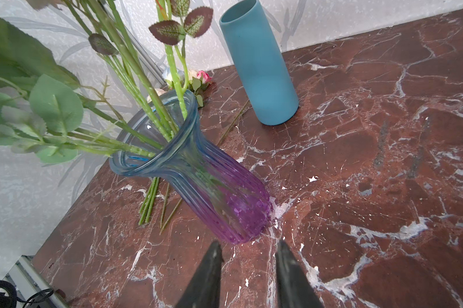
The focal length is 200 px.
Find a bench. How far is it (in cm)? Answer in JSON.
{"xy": [396, 144], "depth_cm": 30.3}
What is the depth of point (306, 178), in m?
0.333
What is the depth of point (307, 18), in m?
0.551
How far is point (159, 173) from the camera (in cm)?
17.9
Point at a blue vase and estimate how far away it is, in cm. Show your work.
Pixel: (259, 63)
Opposite edges: (237, 71), (281, 54)
Size in pixels = √((281 - 237)² + (71 - 54)²) = 47 px
Actual size ≈ 8.4 cm
Distance from the camera = focal length · actual size / size in pixels = 200 · 8.4 / 47 = 35.7 cm
